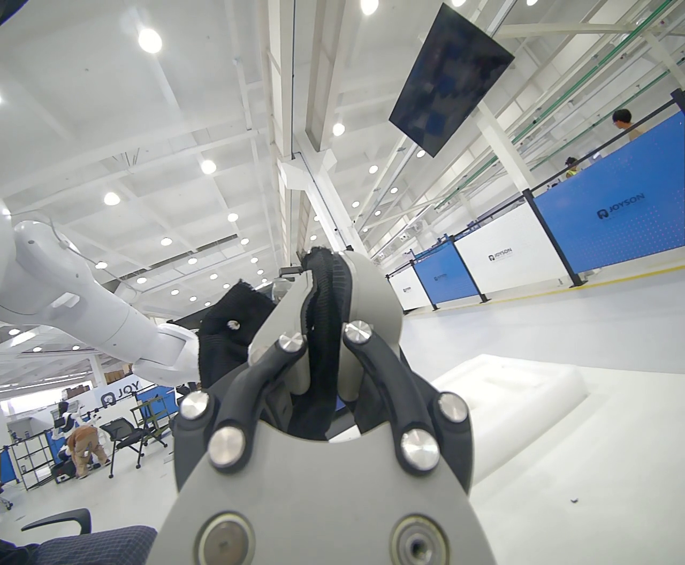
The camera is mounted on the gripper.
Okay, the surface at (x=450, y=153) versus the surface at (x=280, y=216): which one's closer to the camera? The surface at (x=450, y=153), by the look of it.
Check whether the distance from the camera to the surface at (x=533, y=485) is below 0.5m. yes
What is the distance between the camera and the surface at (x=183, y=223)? The surface at (x=183, y=223) sits about 5.07m away.
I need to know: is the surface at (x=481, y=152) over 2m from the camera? yes
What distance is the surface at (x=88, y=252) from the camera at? Around 4.54m.
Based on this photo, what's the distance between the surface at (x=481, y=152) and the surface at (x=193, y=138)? Approximately 4.96m.
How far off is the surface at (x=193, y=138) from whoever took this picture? Roughly 3.83m.
